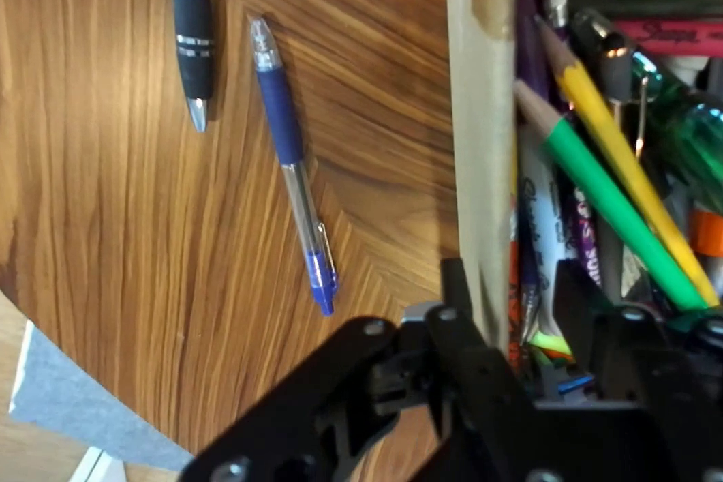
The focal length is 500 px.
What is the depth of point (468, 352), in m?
0.103
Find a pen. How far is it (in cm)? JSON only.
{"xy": [268, 60], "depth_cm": 19.1}
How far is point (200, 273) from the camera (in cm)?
25.4
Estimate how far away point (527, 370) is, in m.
0.207
